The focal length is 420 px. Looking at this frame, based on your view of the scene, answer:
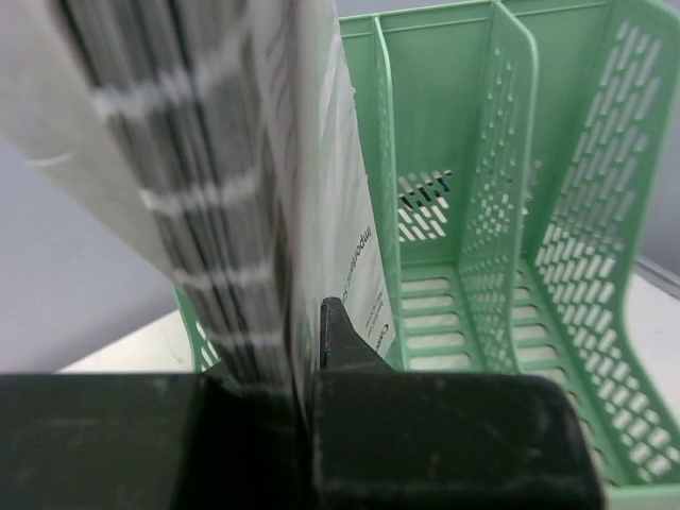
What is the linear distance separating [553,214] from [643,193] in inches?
4.81

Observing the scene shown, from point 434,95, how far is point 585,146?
12.5cm

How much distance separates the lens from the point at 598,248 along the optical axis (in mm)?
319

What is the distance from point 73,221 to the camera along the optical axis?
1.222ft

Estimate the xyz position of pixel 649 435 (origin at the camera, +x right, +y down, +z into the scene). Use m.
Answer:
(0.216, 0.119, 0.280)

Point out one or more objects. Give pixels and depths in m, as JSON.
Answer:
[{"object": "booklet", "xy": [213, 159], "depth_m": 0.051}, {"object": "rack", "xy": [511, 267], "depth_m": 0.296}]

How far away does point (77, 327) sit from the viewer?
17.22 inches

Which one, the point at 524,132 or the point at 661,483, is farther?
the point at 661,483

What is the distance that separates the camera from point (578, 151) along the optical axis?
0.333 metres

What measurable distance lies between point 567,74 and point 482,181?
0.095 meters

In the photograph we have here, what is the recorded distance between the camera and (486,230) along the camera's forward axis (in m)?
0.350

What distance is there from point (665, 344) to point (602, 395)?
0.367 feet

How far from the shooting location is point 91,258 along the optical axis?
1.321 feet

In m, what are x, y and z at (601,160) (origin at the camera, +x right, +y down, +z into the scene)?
(0.199, -0.072, 0.304)

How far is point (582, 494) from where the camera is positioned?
1.12 inches

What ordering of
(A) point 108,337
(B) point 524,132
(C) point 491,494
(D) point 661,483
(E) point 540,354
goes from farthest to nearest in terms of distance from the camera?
(A) point 108,337
(E) point 540,354
(D) point 661,483
(B) point 524,132
(C) point 491,494

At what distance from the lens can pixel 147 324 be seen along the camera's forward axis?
48.4 cm

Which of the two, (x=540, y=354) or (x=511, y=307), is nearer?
(x=511, y=307)
